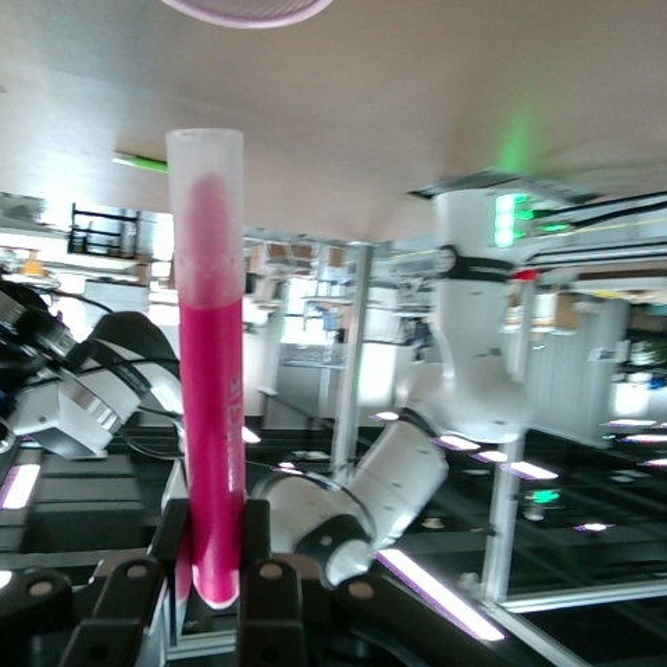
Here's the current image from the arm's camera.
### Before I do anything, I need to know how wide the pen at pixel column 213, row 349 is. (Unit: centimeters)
1.5 centimeters

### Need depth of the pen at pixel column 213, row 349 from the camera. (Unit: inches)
4.8 inches

